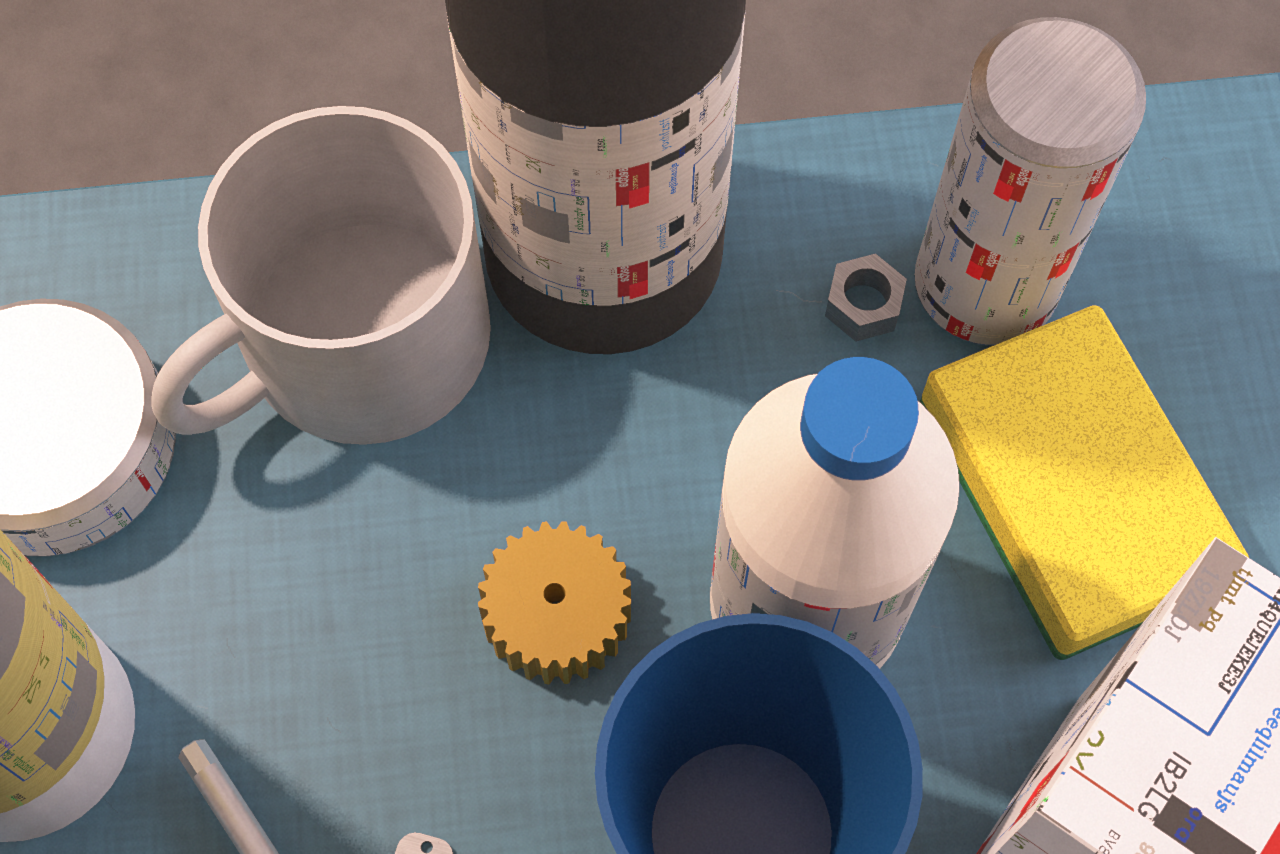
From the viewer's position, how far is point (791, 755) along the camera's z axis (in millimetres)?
625

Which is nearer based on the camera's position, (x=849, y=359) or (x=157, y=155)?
(x=849, y=359)

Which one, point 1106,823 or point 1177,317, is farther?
point 1177,317

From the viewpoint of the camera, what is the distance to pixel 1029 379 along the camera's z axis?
25.85 inches

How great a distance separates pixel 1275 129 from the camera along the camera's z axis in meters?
0.725

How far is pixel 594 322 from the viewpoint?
66.4 centimetres

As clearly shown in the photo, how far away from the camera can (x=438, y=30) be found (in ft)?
5.072

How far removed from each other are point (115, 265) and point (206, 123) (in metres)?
0.844

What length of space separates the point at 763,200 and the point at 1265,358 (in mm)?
190

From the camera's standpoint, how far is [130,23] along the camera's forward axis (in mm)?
1548

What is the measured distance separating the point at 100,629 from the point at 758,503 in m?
0.250

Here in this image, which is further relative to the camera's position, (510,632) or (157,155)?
(157,155)

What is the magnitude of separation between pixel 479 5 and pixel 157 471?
229 millimetres

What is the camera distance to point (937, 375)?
2.155ft

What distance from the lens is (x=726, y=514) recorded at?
0.553 m

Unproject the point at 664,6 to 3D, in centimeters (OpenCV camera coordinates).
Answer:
(0.6, -11.0, 49.9)

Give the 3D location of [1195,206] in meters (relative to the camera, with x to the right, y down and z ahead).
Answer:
(0.207, -0.082, 0.712)
